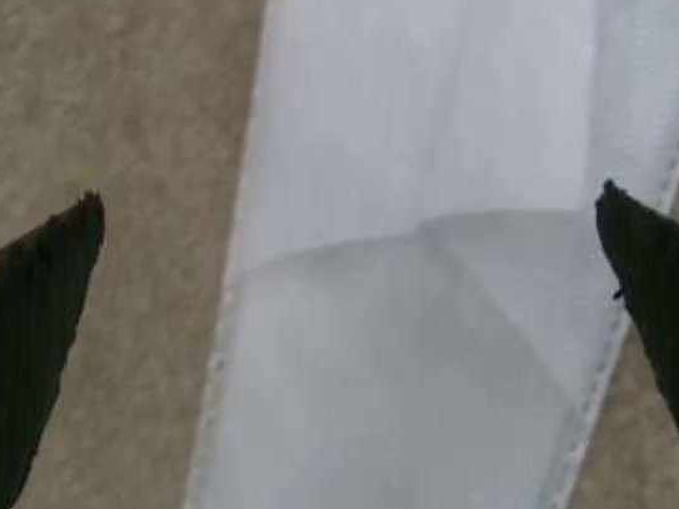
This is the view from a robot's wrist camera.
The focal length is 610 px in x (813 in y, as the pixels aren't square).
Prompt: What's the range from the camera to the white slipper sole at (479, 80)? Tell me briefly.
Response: Maybe 0.152 m.

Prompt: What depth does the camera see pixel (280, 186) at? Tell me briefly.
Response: I'd say 0.159 m.

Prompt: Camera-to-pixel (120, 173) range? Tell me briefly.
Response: Roughly 0.166 m from the viewpoint.

